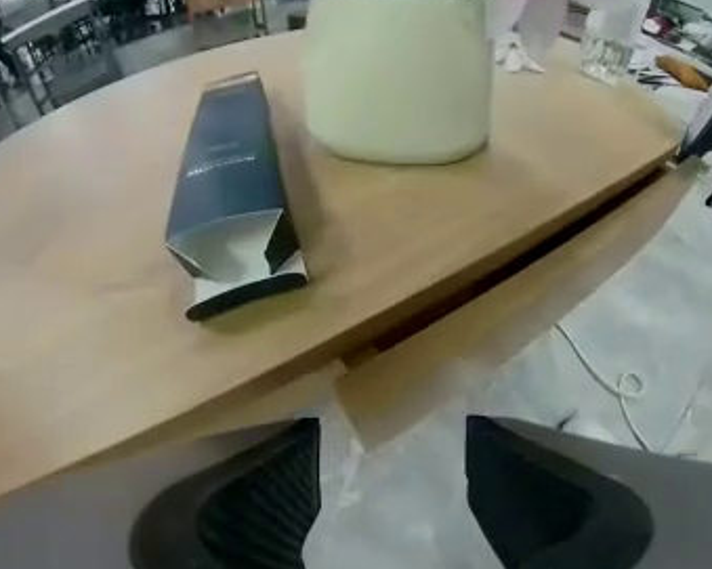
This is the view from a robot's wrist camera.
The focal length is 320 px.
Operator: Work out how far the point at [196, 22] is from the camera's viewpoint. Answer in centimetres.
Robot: That's 194.8 cm.
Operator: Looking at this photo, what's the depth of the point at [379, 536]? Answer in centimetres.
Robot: Approximately 40.6 cm.
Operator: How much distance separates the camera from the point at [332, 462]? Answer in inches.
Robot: Its depth is about 19.0 in.
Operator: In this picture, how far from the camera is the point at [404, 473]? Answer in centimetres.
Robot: It's 45.9 cm away.
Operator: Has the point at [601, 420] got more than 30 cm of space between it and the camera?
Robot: yes
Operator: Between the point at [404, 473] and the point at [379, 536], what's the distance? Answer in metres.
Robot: Around 0.104 m.
